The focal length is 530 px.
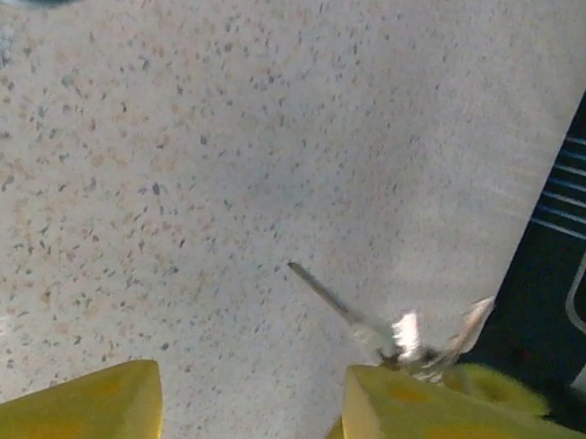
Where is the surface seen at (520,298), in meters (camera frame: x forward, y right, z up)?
(0.695, 0.287, -0.099)

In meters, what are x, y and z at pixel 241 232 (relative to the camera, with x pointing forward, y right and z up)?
(0.234, -0.023, -0.006)

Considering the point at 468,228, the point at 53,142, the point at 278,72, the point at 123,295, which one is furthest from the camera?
the point at 468,228

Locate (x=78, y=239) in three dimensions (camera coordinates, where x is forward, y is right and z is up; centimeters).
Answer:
(16.8, -7.1, -0.6)

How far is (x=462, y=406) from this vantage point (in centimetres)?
7.6

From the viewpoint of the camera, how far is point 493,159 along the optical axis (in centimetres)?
47.2

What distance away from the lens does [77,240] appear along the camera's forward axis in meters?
0.168

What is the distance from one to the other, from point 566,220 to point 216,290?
1.902ft

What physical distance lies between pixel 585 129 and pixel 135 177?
660mm

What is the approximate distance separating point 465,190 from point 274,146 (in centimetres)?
26.2

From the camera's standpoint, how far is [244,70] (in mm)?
199

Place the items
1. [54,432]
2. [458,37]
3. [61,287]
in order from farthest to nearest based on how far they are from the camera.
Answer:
1. [458,37]
2. [61,287]
3. [54,432]

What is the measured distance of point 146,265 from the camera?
0.197 m

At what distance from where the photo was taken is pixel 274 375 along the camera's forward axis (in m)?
0.306

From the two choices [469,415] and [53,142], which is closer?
[469,415]

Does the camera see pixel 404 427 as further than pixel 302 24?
No

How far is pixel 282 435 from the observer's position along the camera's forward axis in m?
0.344

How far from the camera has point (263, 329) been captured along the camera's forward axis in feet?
0.913

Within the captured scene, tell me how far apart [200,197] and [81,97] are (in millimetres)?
67

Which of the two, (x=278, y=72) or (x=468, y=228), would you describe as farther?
(x=468, y=228)

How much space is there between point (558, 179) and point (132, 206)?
641 millimetres

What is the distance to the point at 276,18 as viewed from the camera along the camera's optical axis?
203mm

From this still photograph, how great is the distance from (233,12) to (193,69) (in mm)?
26
